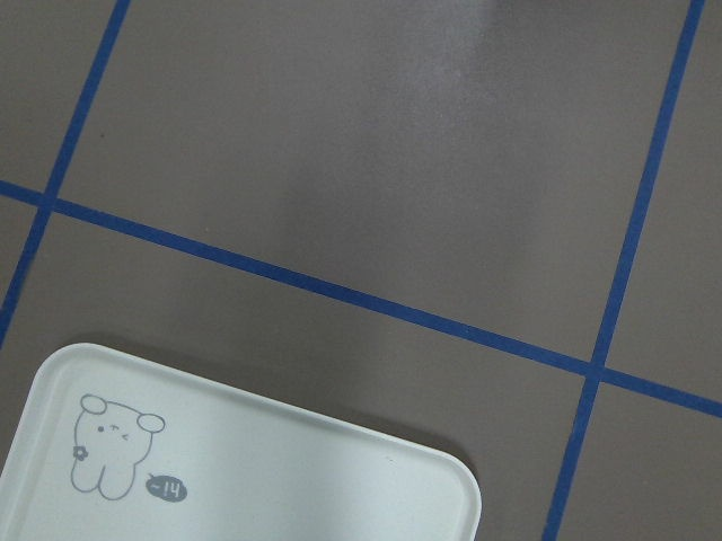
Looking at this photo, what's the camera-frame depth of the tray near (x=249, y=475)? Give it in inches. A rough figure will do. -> 14 in
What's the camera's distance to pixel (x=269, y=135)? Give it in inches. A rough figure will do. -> 15 in
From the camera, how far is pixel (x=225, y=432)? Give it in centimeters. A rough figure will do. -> 35 cm
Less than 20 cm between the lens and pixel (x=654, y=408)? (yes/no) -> no
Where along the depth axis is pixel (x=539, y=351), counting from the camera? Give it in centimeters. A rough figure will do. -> 36 cm
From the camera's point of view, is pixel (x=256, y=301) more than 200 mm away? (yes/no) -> yes
